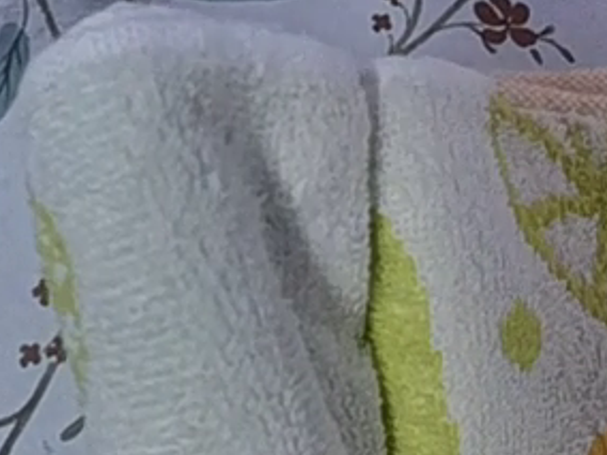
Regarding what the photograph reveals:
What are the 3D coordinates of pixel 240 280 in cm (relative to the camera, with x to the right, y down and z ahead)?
(-0.7, 0.6, 7.8)

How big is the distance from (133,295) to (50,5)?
0.242 ft

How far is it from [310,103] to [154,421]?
0.143 feet

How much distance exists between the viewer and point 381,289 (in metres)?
0.099

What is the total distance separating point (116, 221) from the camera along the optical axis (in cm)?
7.4

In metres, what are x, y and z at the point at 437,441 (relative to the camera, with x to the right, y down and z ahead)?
(0.018, 0.029, 0.094)

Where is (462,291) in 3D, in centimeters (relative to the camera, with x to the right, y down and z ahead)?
(2.2, 0.9, 9.9)

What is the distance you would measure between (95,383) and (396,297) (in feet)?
0.140

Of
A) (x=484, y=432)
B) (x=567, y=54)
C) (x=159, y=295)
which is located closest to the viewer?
(x=159, y=295)

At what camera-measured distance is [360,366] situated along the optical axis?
96mm

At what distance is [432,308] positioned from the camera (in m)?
0.098

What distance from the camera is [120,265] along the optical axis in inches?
2.93

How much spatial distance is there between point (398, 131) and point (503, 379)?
0.124 ft

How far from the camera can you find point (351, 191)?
0.313ft

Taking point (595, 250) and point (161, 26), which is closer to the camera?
point (161, 26)

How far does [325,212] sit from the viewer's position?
3.66 inches

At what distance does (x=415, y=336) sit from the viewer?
3.84 inches

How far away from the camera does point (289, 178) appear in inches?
3.54

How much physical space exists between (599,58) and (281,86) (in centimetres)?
7.9

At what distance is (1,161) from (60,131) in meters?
0.047

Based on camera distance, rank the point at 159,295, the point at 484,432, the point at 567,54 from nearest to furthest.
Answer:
the point at 159,295 → the point at 484,432 → the point at 567,54
